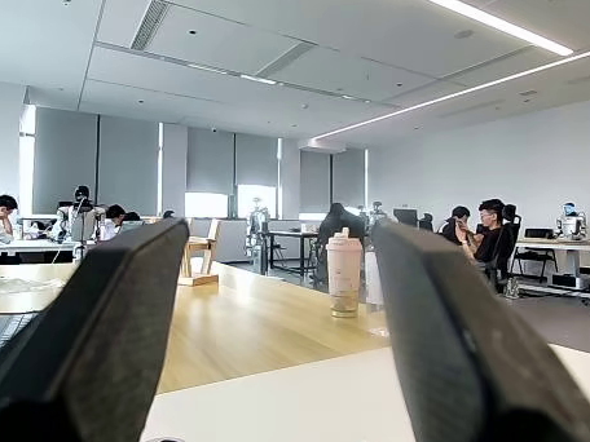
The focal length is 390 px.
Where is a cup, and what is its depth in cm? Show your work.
Pixel: (344, 250)
Endpoints: (343, 229), (348, 315)
Apparent size = sqrt((348 - 343)^2 + (315 - 229)^2) = 86 px
Actual size: about 16.8 cm
Depth = focal length * actual size / apparent size = 390 * 16.8 / 86 = 76.2 cm
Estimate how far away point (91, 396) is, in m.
0.058
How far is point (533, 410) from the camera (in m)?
0.051
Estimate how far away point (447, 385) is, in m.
0.064
